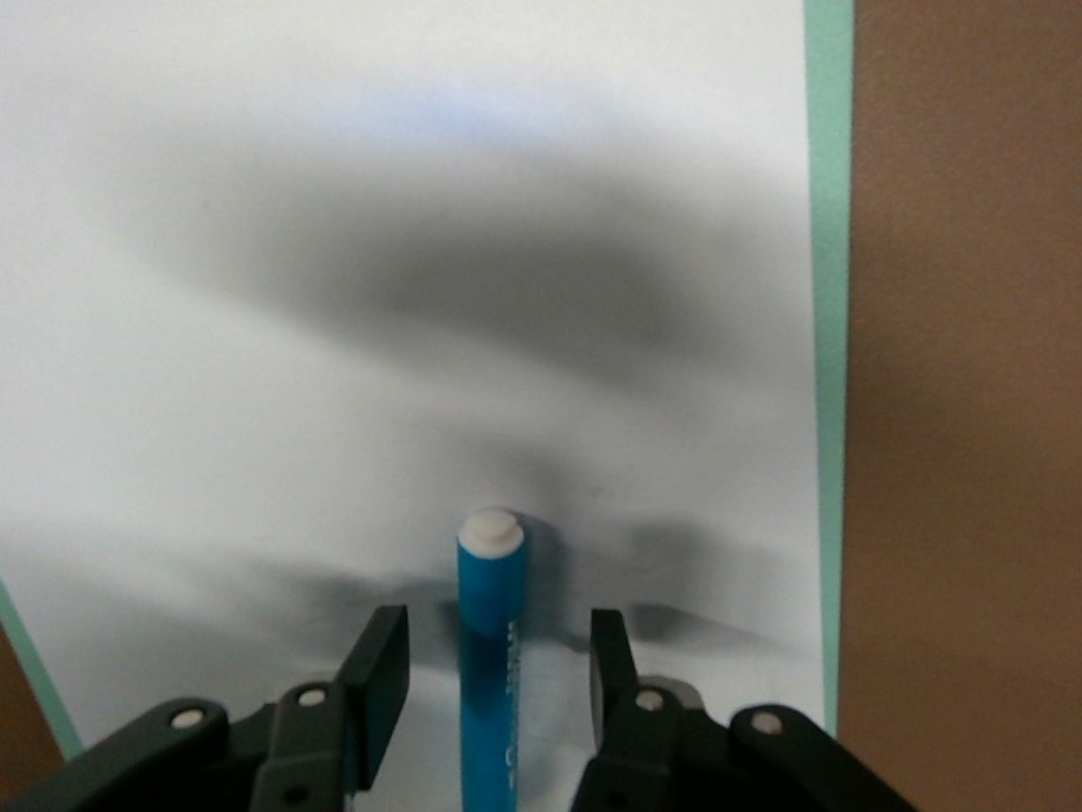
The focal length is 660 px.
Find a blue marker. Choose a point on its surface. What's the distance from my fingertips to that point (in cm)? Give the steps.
Where the fingertips would meet: pixel (502, 647), depth ~ 16.4 cm
Blue marker: pixel (491, 537), depth ~ 14.6 cm
Forward = object depth - fingertip depth = 14.6 - 16.4 = -1.8 cm
Right of the fingertips ~ -0.1 cm
Down from the fingertips ~ -3.1 cm
Total distance = sqrt(forward**2 + right**2 + down**2) = sqrt((-1.8)**2 + (-0.1)**2 + (-3.1)**2) = 3.6 cm
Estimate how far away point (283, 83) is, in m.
0.13
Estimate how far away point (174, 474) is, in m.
0.16
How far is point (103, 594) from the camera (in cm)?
17.1
